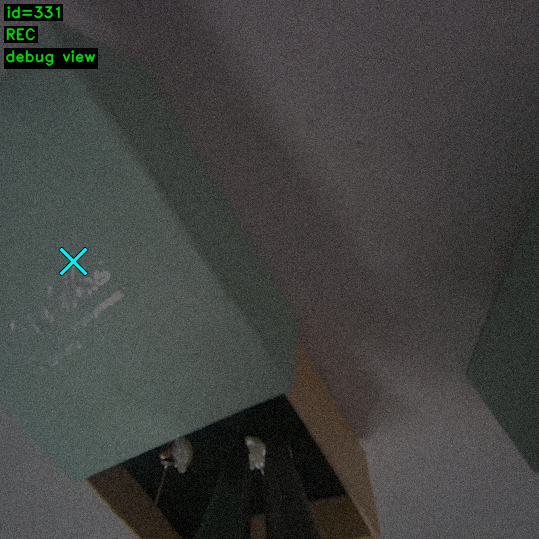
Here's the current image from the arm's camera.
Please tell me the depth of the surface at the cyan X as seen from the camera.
About 0.069 metres
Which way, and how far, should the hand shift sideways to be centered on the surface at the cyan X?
0.040 metres to the left
